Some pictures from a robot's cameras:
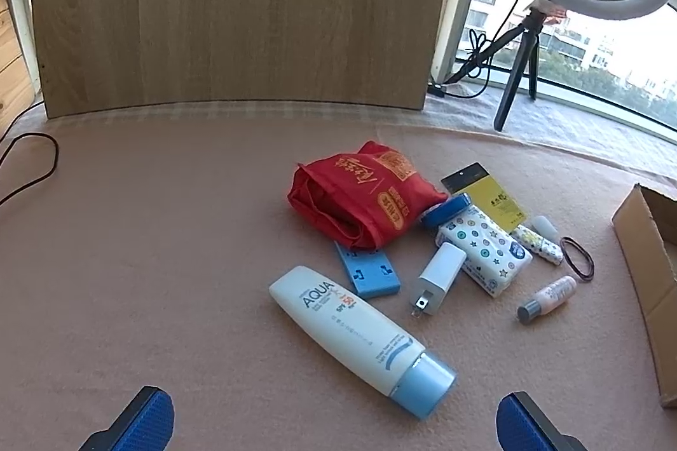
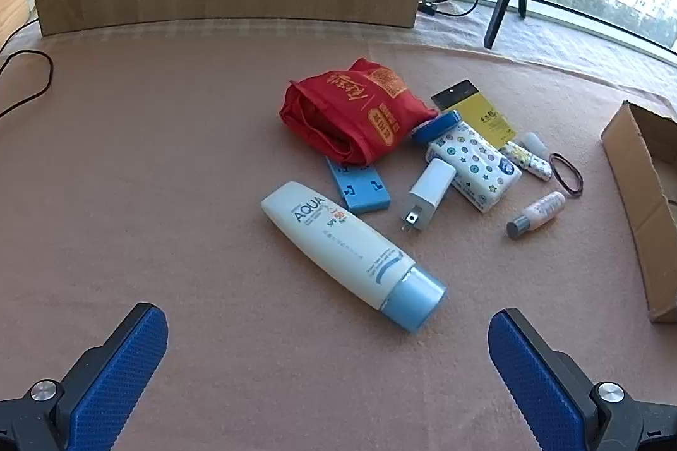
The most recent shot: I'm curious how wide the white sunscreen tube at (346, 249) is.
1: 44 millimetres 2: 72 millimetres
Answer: 1
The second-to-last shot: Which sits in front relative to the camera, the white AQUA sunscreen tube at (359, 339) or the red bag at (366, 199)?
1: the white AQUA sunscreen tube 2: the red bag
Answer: 1
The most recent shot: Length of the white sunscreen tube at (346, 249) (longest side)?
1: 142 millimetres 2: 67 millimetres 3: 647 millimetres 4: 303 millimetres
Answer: 1
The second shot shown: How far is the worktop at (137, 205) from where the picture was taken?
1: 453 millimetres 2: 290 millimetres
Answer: 2
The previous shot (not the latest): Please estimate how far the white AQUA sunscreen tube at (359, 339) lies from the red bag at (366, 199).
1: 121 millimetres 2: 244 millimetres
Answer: 1
